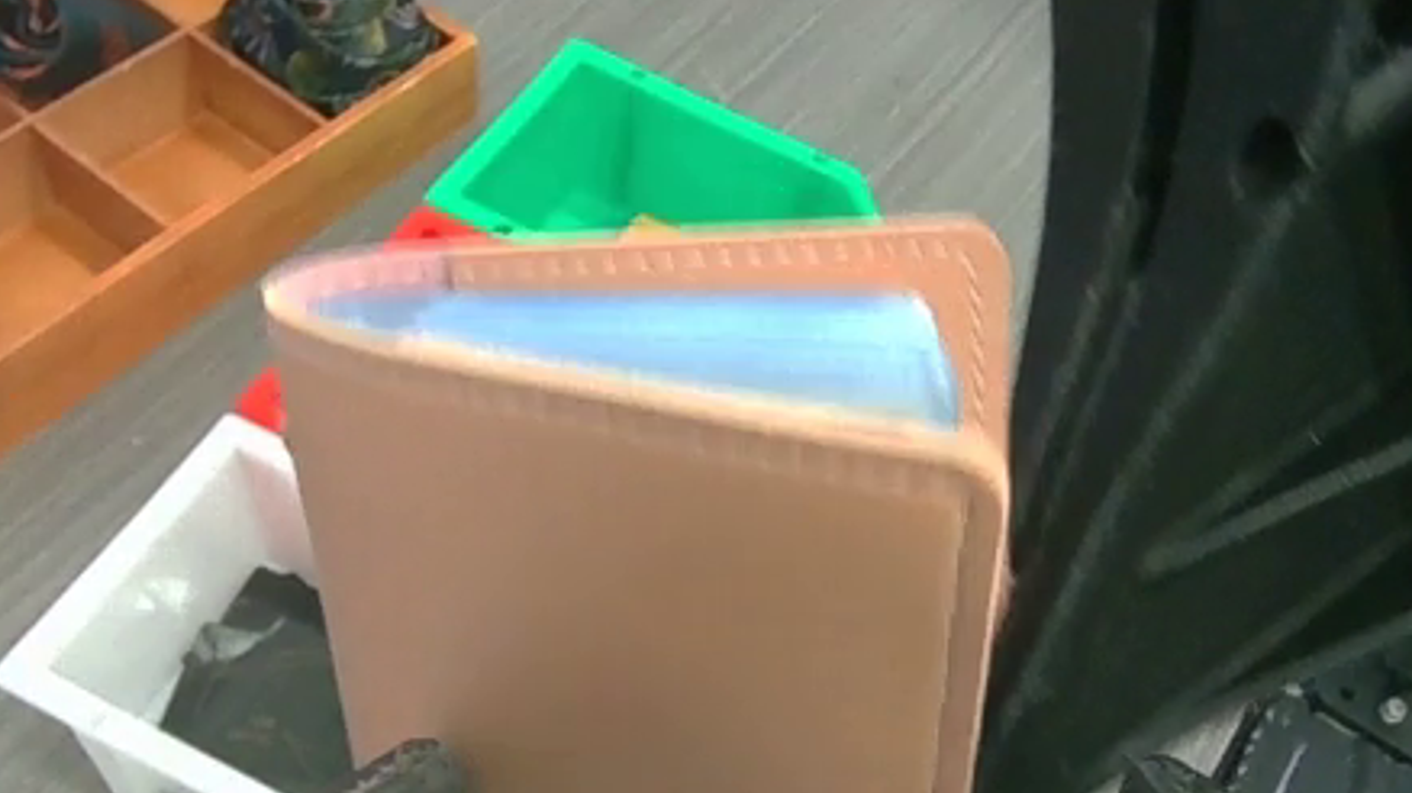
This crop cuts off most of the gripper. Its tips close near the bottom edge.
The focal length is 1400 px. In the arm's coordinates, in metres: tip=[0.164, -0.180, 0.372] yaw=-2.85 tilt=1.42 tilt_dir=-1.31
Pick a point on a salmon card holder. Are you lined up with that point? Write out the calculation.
Salmon card holder: at (662, 575)
Going straight down, the gripper lands at: (785, 775)
Offset right in the picture ≈ -0.016 m
Offset up in the picture ≈ 0.006 m
Picture right, in the arm's axes = (cos(yaw), sin(yaw)) = (cos(-2.85), sin(-2.85)) = (-0.958, -0.287)
Picture up, in the arm's axes = (-sin(yaw), cos(yaw)) = (0.287, -0.958)
Move = offset right * picture right + offset up * picture up = -0.016 * (-0.958, -0.287) + 0.006 * (0.287, -0.958) = (0.017, -0.001) m
Target = tip + move = (0.164, -0.180) + (0.017, -0.001) = (0.181, -0.181) m
Length of the move = sqrt(0.017^2 + (-0.001)^2) = 0.017 m
Lined up (within 0.02 m)? 0.017 < 0.02, so yes
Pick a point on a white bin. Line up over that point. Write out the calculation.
White bin: at (91, 665)
Going straight down, the gripper lands at: (785, 775)
Offset right in the picture ≈ -0.184 m
Offset up in the picture ≈ 0.158 m
Picture right, in the arm's axes = (cos(yaw), sin(yaw)) = (cos(-2.85), sin(-2.85)) = (-0.958, -0.287)
Picture up, in the arm's axes = (-sin(yaw), cos(yaw)) = (0.287, -0.958)
Move = offset right * picture right + offset up * picture up = -0.184 * (-0.958, -0.287) + 0.158 * (0.287, -0.958) = (0.222, -0.099) m
Target = tip + move = (0.164, -0.180) + (0.222, -0.099) = (0.386, -0.279) m
Length of the move = sqrt(0.222^2 + (-0.099)^2) = 0.243 m
Lined up to begin with (within 0.02 m)? 0.243 >= 0.02, so no
